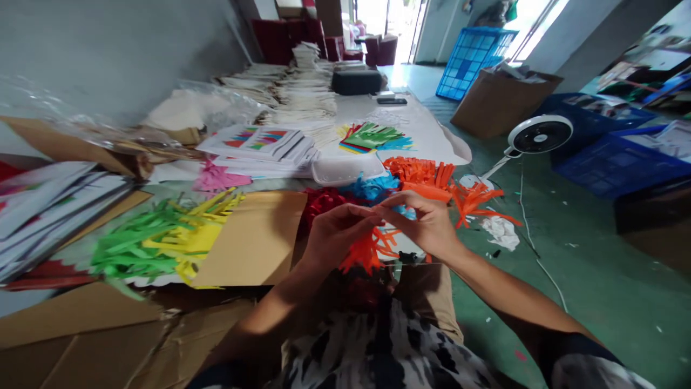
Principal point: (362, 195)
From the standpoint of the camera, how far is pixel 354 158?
1.741ft

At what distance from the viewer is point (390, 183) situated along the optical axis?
46.4 centimetres

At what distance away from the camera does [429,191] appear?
0.424 m

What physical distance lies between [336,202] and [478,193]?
36.4cm

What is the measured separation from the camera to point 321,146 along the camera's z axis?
614 millimetres

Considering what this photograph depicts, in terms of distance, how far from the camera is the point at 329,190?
0.462 m

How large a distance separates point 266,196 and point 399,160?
425 mm

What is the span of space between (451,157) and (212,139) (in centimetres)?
75.4

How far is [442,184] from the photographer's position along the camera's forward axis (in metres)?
0.510

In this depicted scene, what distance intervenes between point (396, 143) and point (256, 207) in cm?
54.5

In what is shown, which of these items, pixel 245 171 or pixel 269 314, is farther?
pixel 245 171

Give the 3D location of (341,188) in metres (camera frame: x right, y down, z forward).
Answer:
(-0.057, -0.024, 0.457)

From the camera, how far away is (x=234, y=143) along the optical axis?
1.481 feet

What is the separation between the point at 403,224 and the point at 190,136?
86.0 centimetres

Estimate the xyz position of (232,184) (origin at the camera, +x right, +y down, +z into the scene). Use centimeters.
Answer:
(-39.1, -4.5, 50.6)

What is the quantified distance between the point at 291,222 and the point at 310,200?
86mm

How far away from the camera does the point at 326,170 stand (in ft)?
1.625

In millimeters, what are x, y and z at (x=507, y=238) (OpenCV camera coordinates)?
(334, 131, 392)

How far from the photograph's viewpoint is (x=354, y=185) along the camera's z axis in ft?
1.502
